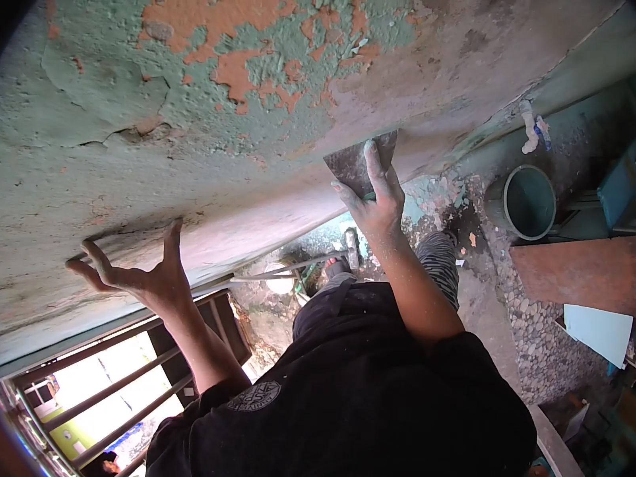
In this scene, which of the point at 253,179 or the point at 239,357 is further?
the point at 239,357

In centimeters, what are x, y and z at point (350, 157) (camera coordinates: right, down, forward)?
(3.7, -9.4, 27.2)

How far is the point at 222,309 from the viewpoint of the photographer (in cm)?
177.2

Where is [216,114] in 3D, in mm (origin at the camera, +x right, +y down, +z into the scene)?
(-55, -65, 110)

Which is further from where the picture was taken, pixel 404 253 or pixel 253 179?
pixel 404 253

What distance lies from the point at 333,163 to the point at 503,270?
1.44m

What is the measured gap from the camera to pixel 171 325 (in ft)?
0.77

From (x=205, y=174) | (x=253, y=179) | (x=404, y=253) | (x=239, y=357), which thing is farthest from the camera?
(x=239, y=357)

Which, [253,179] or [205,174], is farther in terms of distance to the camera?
[253,179]

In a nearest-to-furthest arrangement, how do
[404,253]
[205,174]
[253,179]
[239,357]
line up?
[205,174] < [253,179] < [404,253] < [239,357]

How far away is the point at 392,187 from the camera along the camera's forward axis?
30.0 cm

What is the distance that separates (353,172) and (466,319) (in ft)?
4.58

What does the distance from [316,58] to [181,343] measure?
32.6 centimetres

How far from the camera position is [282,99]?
0.407 ft

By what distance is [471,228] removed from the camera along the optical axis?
3.878 feet

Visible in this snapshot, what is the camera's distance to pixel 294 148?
20.4cm

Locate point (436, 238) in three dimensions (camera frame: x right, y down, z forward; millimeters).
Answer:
(409, 2, 781)

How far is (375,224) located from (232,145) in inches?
8.56

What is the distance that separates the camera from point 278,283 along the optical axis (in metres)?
1.41

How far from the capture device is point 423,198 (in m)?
1.21

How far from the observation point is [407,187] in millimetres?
1226

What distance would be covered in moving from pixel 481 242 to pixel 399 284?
3.803 ft

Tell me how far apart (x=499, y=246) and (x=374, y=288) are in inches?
44.49
